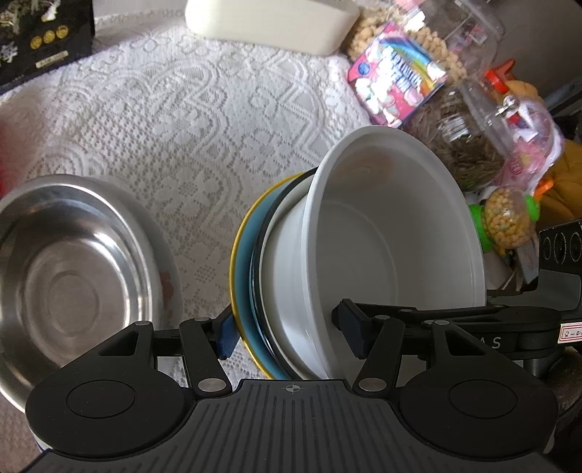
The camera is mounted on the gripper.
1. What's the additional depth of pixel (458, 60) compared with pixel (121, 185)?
9cm
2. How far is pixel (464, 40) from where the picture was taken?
27cm
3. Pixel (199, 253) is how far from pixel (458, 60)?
45cm
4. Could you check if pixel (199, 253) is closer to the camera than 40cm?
Yes
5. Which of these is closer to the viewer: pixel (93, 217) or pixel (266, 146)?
Pixel (93, 217)
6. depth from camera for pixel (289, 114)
30cm
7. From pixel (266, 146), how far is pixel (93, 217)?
18cm
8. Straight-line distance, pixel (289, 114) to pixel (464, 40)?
31cm
